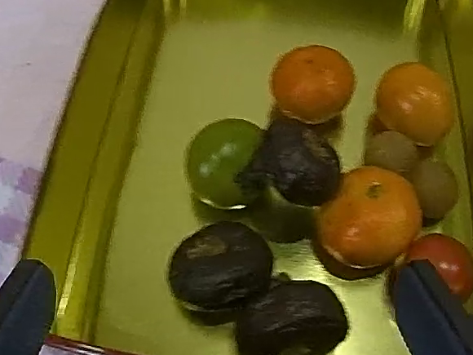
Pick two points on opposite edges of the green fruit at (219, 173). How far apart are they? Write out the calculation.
True size ≈ 3.7 cm
Edges: (216, 209), (226, 119)
Apparent size = √((226 - 216)² + (209 - 119)²) = 91 px
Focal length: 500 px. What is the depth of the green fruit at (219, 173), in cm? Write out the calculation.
Depth = focal length × true size / apparent size = 500 × 3.7 / 91 = 20.3 cm
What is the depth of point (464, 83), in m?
0.24
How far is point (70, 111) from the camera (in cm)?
19.0
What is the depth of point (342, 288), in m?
0.20
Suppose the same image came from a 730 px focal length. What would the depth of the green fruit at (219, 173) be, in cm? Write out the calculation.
Depth = focal length × true size / apparent size = 730 × 3.7 / 91 = 29.7 cm
